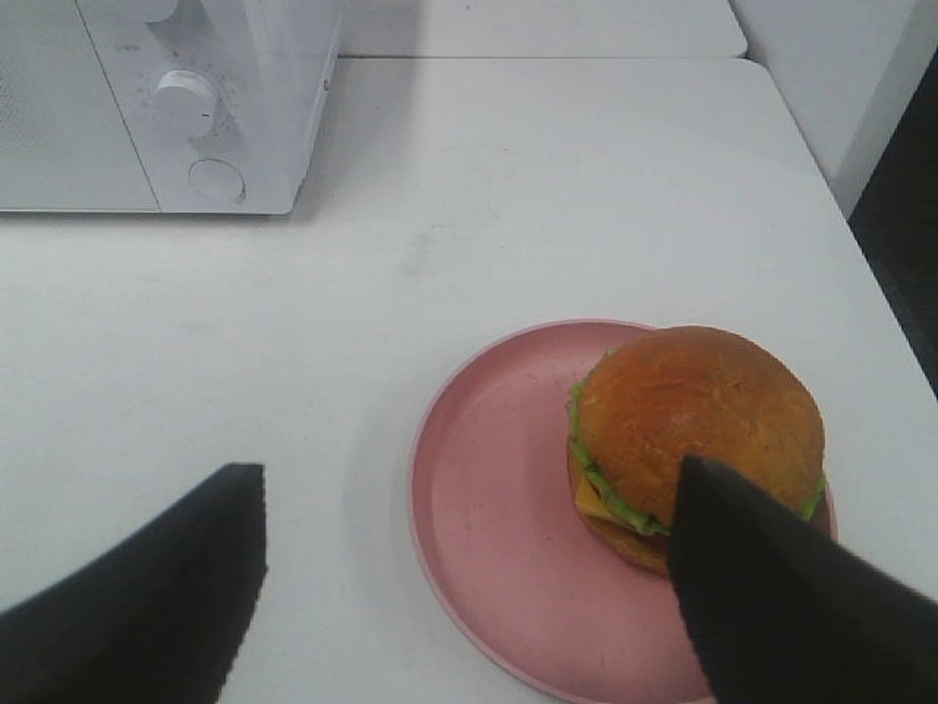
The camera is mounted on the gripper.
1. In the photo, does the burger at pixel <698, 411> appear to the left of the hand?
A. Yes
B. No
B
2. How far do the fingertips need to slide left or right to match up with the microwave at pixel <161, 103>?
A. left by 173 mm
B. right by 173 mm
A
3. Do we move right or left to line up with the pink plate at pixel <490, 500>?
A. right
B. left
A
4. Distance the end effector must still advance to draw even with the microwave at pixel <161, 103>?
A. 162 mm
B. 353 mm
B
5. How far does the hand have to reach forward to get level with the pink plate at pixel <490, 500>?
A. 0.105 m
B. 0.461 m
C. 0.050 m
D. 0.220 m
D
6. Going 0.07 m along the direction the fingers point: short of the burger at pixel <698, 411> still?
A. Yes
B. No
A
